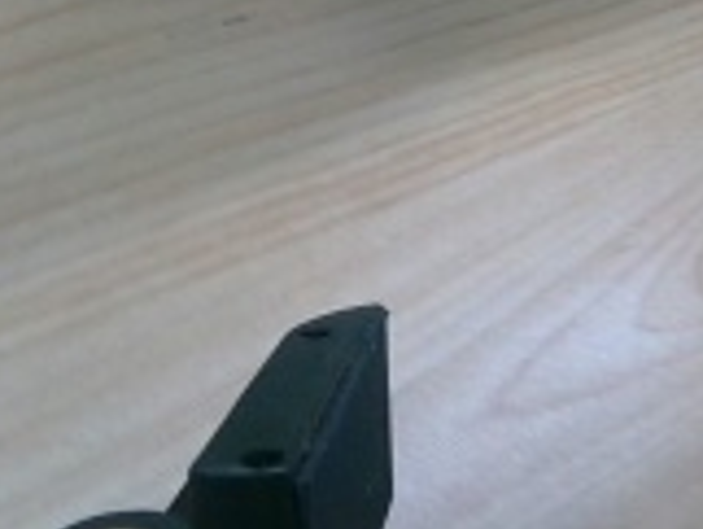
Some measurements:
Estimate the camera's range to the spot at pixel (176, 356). About 151 mm.
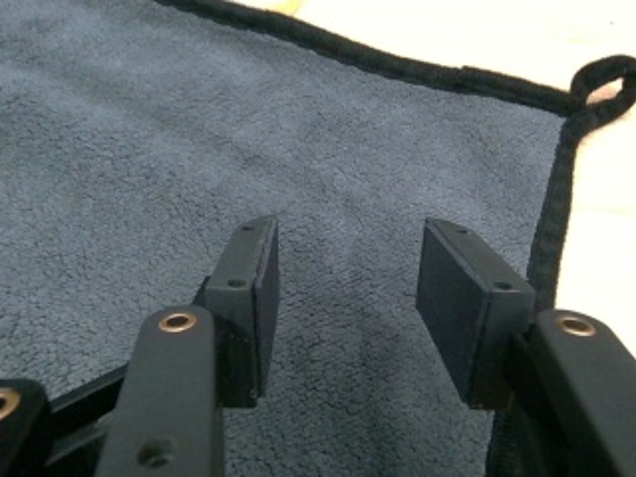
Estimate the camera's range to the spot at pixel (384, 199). About 146 mm.
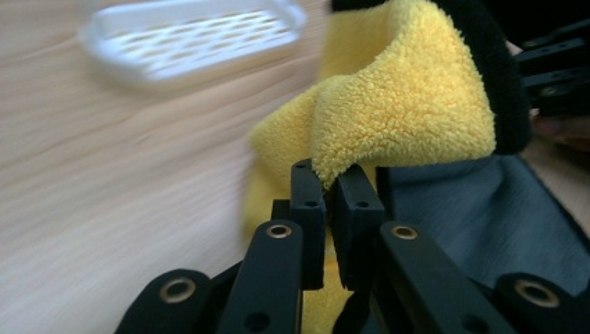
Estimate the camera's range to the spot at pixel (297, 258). About 63 mm.
